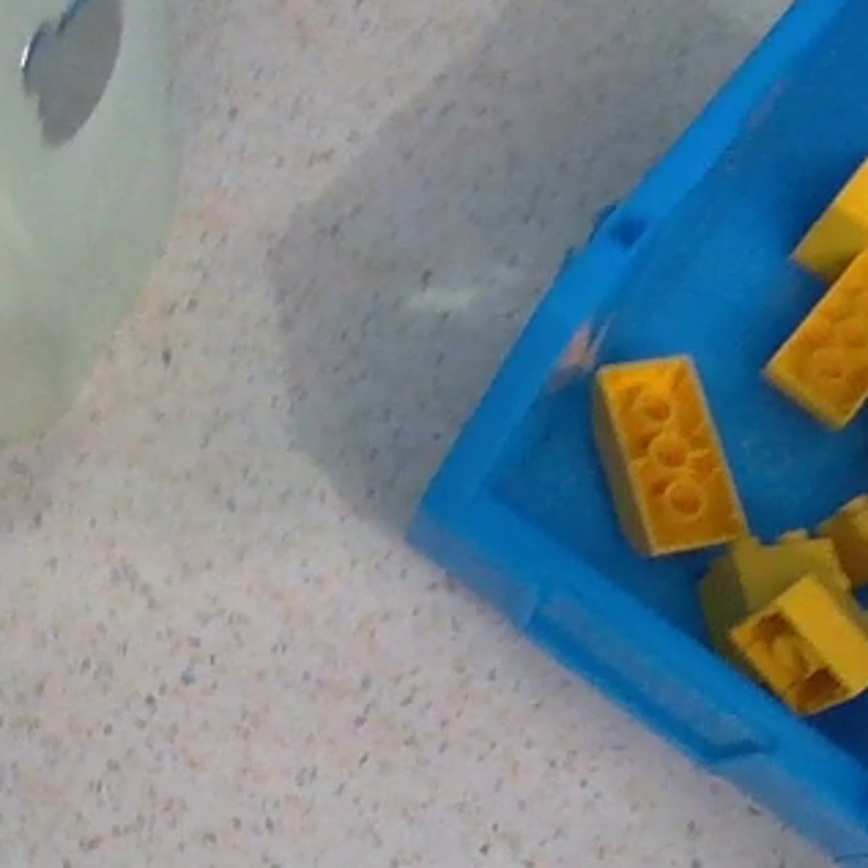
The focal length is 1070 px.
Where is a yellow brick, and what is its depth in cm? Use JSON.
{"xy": [669, 480], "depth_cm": 33.7}
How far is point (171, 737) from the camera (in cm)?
31.4
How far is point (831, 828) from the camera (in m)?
0.286
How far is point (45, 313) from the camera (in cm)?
29.3
